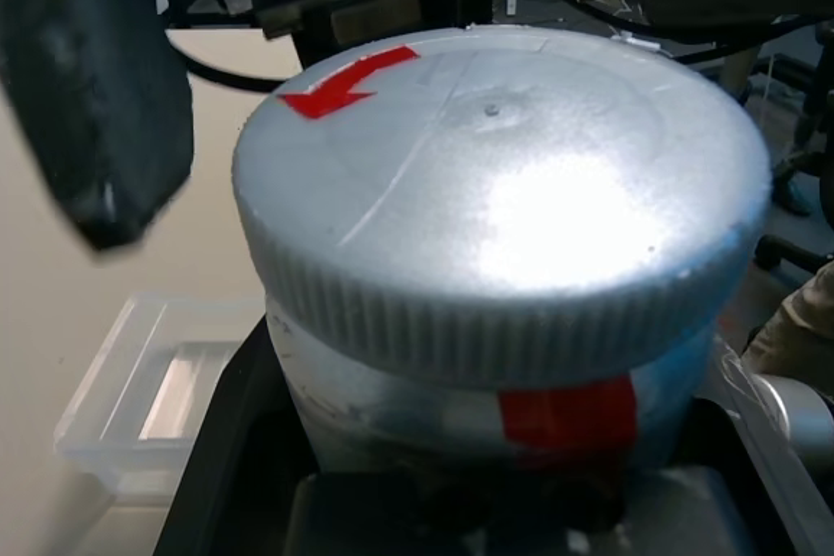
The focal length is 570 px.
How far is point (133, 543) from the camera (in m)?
0.230
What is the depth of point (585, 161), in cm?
6.5
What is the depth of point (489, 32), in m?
0.091
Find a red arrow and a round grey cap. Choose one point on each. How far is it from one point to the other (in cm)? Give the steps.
Red arrow: pixel (332, 94), depth ≈ 7.8 cm
Round grey cap: pixel (528, 208), depth ≈ 6.1 cm
Gap across the image ≈ 2.9 cm
Depth gap = 7.8 - 6.1 = 1.7 cm
Straight-line distance = √(gap across the image² + depth gap²) = √(2.9² + 1.7²) = 3.4 cm
